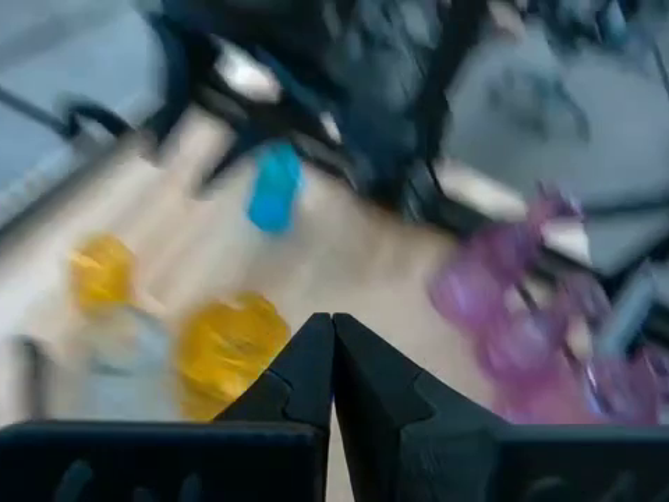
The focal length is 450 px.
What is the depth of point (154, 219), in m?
0.580
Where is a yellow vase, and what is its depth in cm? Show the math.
Location: (233, 333)
Edge pixels: (183, 388), (268, 303)
Apparent size = sqrt((268 - 183)**2 + (388 - 303)**2) = 120 px
Actual size ~ 6.7 cm
Distance = focal length * actual size / apparent size = 450 * 6.7 / 120 = 25.1 cm
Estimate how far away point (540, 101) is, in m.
2.890
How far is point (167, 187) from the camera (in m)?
0.619
